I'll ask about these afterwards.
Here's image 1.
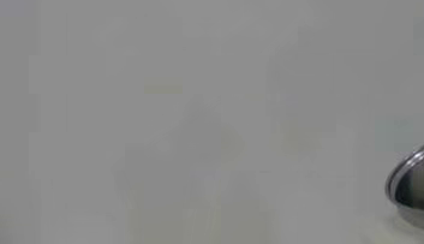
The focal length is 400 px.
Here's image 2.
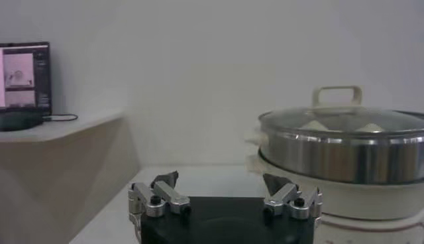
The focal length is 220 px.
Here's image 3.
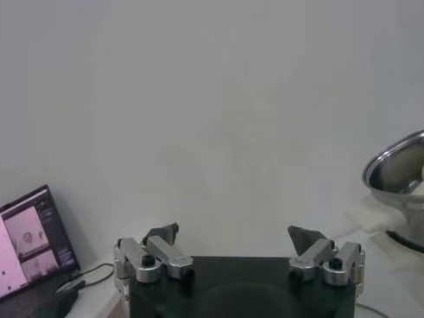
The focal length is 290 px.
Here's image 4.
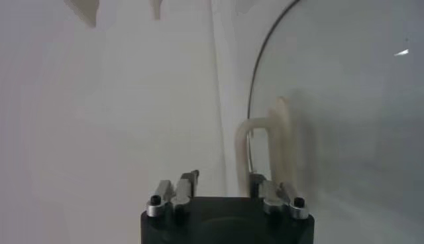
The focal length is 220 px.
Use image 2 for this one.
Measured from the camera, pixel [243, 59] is 740 millimetres away.
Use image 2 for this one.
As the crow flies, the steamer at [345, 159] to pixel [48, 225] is 1106 millimetres.
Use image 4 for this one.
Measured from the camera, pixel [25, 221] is 482 millimetres away.
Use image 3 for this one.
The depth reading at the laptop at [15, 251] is 826 millimetres.
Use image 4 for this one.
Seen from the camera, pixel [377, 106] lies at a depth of 140 millimetres.
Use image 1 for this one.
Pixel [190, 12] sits 712 millimetres from the camera.
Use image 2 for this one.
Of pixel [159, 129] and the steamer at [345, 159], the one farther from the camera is pixel [159, 129].
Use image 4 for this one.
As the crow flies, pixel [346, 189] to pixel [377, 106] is 72 millimetres.
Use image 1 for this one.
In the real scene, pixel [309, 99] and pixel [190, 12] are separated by 254 millimetres, point to point.
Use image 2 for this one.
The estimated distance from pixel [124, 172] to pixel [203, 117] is 375 millimetres.
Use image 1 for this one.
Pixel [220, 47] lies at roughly 708 millimetres from the camera.
